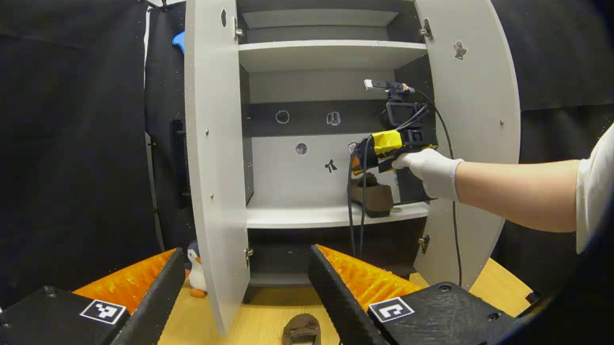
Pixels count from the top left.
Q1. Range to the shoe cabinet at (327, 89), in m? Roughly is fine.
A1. approximately 0.78 m

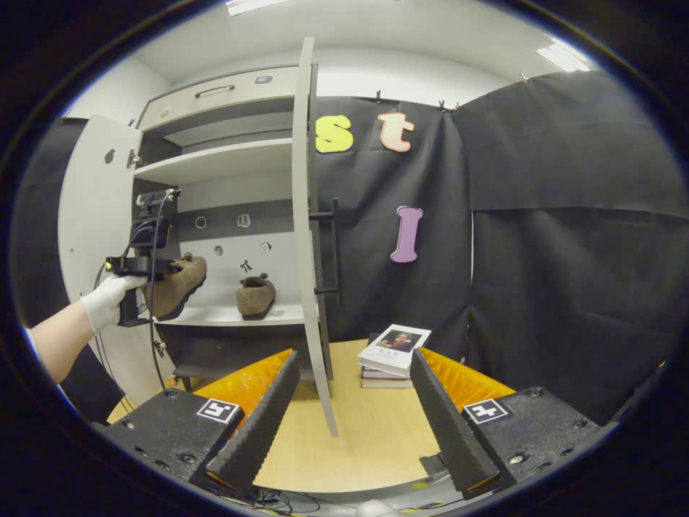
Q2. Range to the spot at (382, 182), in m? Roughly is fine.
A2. approximately 1.04 m

